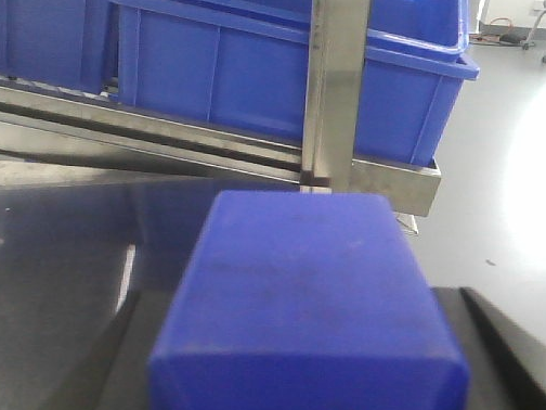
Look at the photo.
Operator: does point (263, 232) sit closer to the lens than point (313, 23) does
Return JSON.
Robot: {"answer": true}
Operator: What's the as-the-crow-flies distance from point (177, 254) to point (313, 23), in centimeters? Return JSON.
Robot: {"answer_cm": 29.2}
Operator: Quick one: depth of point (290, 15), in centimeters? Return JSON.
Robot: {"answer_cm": 66.1}
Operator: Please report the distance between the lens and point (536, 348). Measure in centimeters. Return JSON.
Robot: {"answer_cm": 8.6}
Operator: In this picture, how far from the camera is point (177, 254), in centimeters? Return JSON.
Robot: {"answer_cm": 54.4}
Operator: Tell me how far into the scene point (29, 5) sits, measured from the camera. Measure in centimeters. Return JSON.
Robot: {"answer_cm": 71.8}
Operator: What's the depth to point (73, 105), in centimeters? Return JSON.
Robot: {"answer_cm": 70.8}
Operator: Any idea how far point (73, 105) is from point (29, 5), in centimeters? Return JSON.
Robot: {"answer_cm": 14.8}
